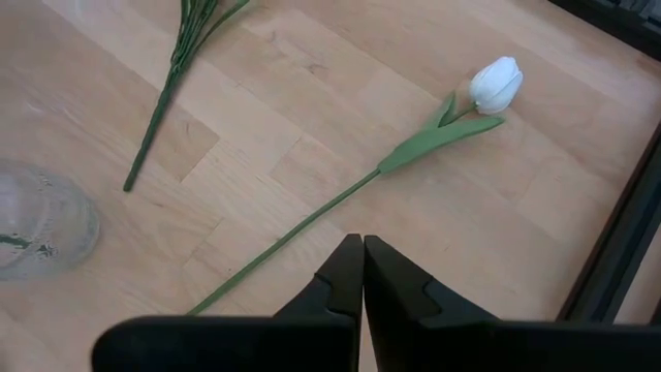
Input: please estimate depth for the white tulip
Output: roughly 25.6 cm
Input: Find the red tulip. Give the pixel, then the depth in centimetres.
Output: This image doesn't seem to have a red tulip in it.
